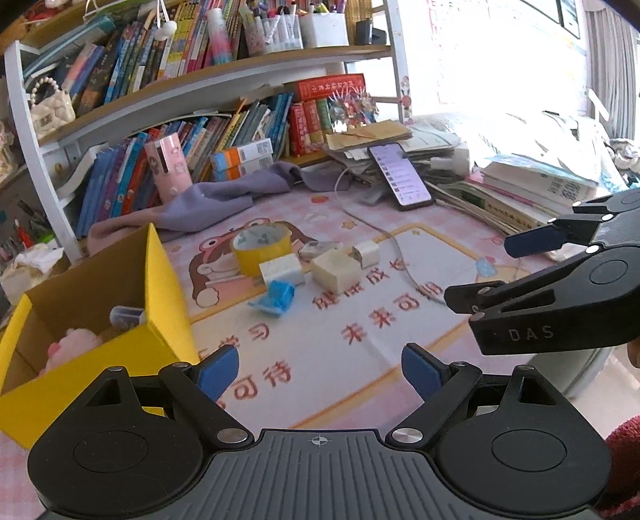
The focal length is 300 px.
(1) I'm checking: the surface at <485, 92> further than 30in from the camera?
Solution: yes
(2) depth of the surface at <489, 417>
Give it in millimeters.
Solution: 60mm
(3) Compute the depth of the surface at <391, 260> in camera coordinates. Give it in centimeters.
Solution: 38.7cm
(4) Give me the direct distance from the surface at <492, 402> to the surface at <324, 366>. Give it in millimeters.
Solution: 203mm
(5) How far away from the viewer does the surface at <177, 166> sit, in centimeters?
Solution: 55.6cm
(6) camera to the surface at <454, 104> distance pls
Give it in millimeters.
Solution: 1082mm
